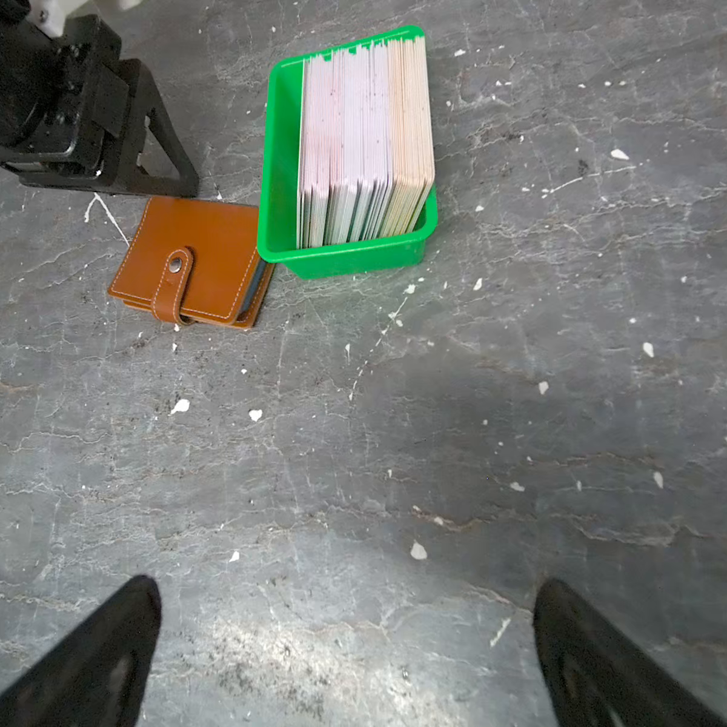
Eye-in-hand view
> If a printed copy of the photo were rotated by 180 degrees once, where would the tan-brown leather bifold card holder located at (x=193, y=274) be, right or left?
right
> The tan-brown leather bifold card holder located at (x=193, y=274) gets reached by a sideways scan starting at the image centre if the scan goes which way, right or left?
left
